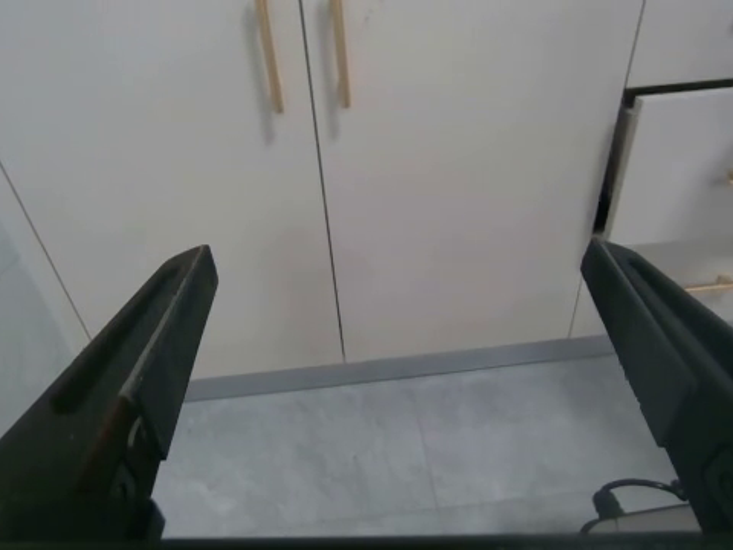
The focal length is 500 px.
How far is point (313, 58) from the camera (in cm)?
60.1
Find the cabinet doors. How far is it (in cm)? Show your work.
Pixel: (306, 168)
Opposite edges: (16, 196), (316, 159)
Span in pixels = sqrt((316 - 16)^2 + (196 - 159)^2) = 302 px
True span: about 39.5 cm
Depth = focal length * true span / span in pixels = 500 * 39.5 / 302 = 65.4 cm
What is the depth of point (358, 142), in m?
0.67
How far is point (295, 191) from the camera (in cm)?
69.9
